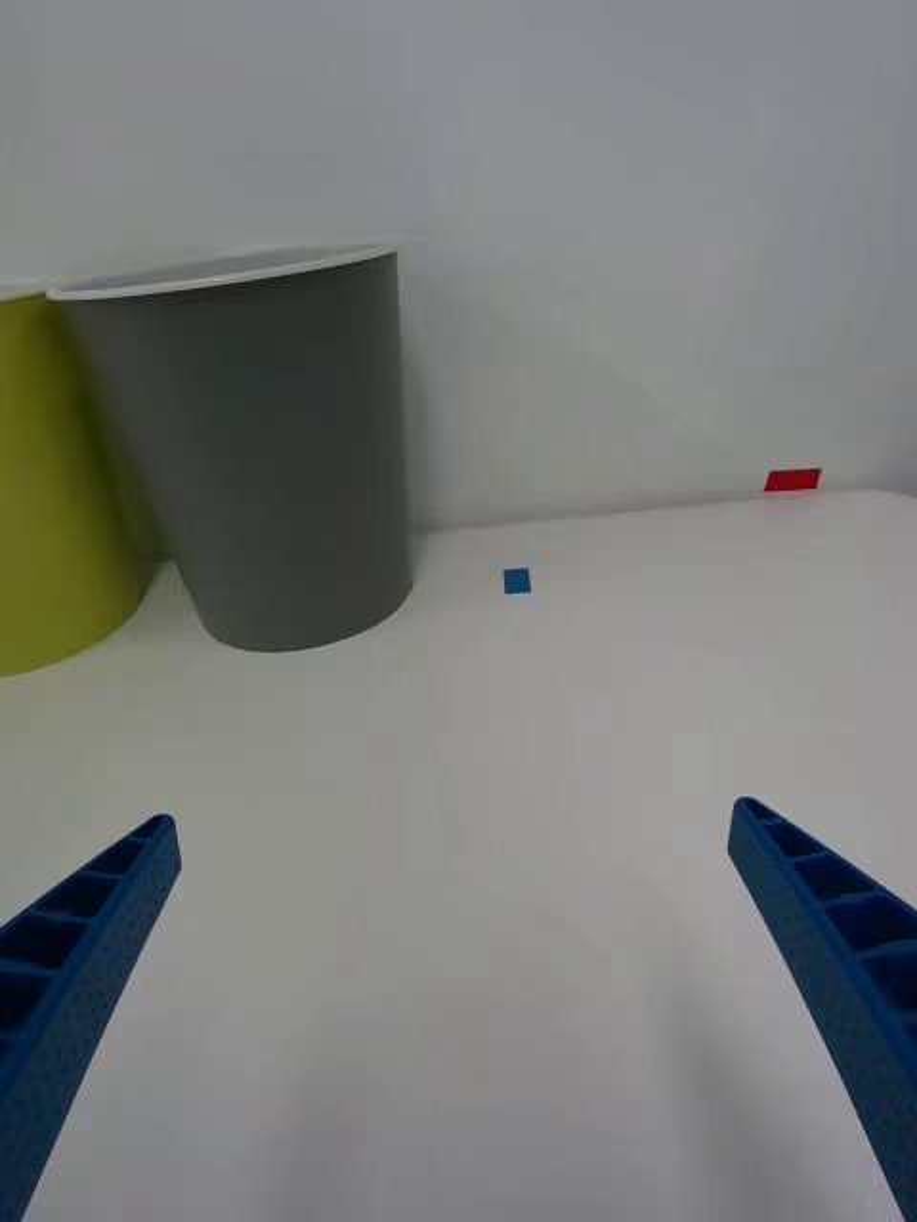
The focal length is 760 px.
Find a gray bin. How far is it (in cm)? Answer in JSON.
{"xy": [258, 443], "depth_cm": 43.1}
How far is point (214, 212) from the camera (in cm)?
53.9
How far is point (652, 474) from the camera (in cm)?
61.4
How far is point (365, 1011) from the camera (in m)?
0.28
